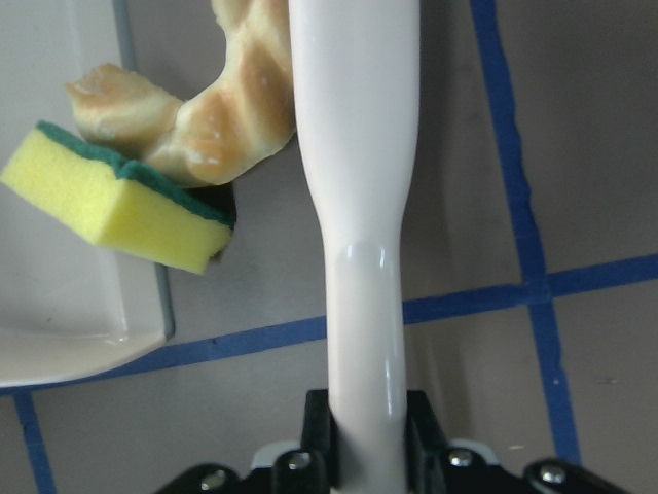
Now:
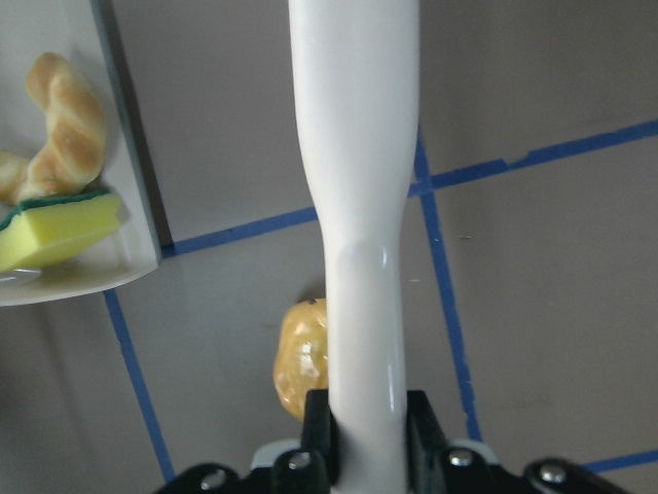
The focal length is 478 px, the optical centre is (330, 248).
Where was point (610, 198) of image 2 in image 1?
out of view
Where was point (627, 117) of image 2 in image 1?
out of view
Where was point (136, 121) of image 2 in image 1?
hidden
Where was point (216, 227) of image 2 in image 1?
[192, 336]
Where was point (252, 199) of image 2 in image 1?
[250, 294]
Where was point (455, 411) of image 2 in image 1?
out of view
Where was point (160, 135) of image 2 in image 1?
hidden
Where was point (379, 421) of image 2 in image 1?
moved
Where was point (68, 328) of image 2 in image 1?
out of view
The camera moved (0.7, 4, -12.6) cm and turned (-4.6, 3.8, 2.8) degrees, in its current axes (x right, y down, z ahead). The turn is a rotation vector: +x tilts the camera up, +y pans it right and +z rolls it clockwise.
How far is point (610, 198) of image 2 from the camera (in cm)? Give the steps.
Same point in image 1: out of view, so can't triangulate
Depth by eye: about 32.0 cm
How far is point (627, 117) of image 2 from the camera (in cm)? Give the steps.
Same point in image 1: out of view, so can't triangulate
Depth by eye: about 31.0 cm
